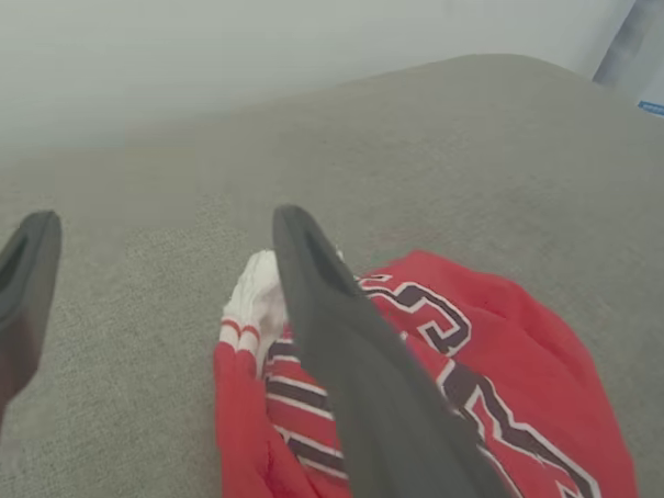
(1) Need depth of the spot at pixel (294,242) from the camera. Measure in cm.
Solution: 9.6 cm
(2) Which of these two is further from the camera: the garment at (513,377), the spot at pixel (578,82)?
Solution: the spot at pixel (578,82)
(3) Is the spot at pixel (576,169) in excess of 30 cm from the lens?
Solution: yes
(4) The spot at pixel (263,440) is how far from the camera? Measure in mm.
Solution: 191 mm
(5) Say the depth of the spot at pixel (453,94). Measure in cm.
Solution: 55.4 cm
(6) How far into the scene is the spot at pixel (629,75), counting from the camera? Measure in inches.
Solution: 46.8 in
